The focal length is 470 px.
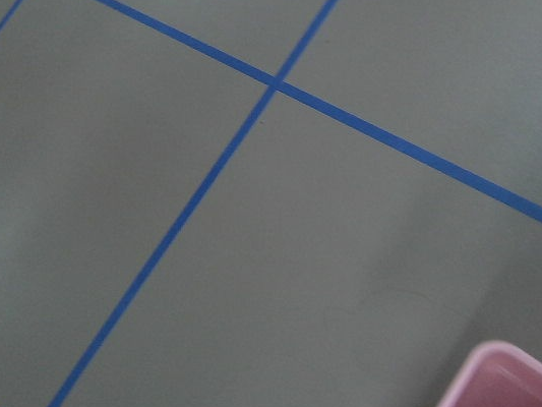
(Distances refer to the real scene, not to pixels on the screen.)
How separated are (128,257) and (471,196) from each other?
298 millimetres

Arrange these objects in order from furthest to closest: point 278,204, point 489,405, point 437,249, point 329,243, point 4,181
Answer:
point 4,181 > point 278,204 > point 329,243 > point 437,249 > point 489,405

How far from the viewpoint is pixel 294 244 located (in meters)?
0.38

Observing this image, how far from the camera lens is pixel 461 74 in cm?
37.3

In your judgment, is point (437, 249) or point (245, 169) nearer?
point (437, 249)

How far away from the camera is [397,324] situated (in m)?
0.34

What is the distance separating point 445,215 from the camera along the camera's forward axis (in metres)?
0.35

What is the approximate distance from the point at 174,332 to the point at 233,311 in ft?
0.18

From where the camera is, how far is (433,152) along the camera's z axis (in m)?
0.36

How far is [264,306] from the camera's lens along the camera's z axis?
0.38 metres

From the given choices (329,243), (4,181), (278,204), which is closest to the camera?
(329,243)

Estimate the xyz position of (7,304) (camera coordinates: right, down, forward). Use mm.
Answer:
(-259, 99, 469)

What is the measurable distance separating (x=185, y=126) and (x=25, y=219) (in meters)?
0.20

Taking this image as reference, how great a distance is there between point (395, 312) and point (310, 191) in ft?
0.39

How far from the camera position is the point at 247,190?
41.2 centimetres

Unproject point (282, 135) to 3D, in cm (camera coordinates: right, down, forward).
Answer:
(1.0, -6.0, 41.5)

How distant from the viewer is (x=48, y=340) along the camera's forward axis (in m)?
0.44

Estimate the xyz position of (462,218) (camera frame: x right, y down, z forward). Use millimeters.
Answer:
(141, 11, 342)

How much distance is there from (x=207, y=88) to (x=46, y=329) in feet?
0.90

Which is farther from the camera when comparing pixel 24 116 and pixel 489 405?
pixel 24 116

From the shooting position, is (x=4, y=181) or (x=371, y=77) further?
(x=4, y=181)

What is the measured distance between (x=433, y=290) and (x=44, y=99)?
0.46 metres

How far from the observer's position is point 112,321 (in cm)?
42.2
